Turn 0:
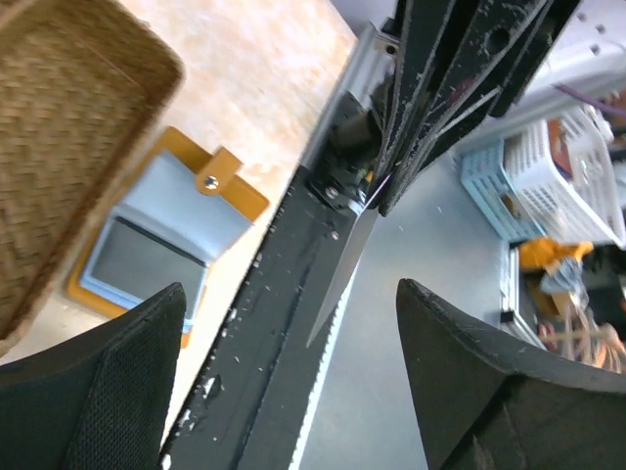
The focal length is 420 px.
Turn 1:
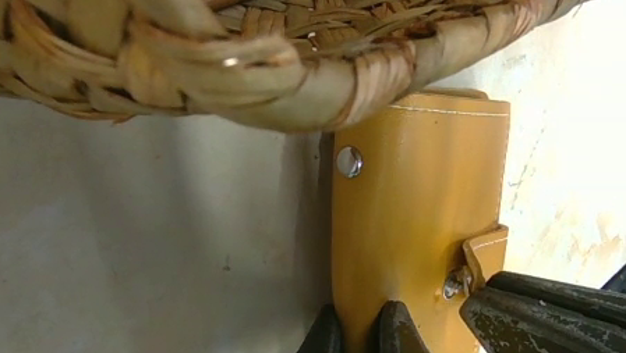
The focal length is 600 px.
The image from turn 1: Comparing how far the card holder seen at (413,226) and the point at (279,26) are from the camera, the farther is the card holder seen at (413,226).
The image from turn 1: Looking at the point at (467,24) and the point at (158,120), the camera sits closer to the point at (467,24).
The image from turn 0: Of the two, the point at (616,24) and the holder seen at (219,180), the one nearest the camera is the holder seen at (219,180).
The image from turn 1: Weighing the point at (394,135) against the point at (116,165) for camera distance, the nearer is the point at (116,165).
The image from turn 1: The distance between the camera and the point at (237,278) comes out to 130 mm.
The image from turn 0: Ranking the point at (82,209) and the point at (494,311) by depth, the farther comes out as the point at (494,311).
